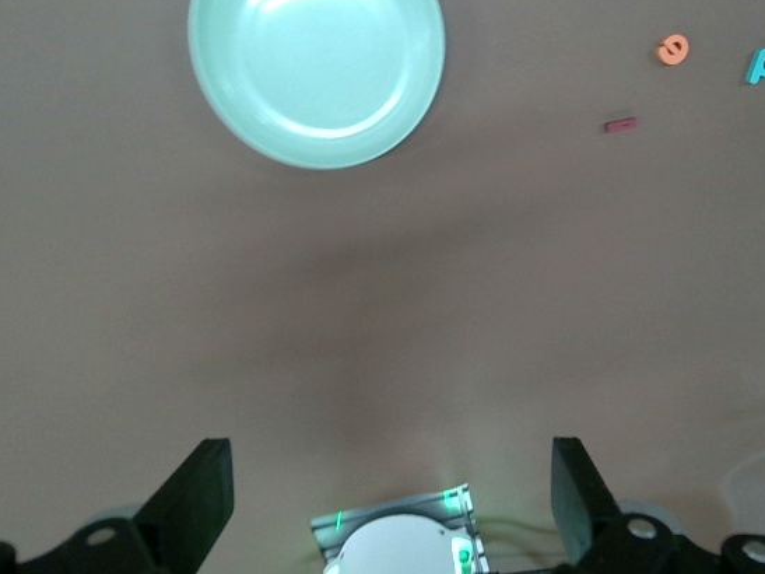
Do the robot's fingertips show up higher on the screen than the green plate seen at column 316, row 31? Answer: No.
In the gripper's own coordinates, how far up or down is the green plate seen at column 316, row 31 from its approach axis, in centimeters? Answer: Move 21.0 centimeters up.
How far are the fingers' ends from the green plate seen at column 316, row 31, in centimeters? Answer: 37.1 centimeters, roughly.
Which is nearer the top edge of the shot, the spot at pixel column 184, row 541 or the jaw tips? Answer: The jaw tips are nearer the top of the shot than the spot at pixel column 184, row 541.
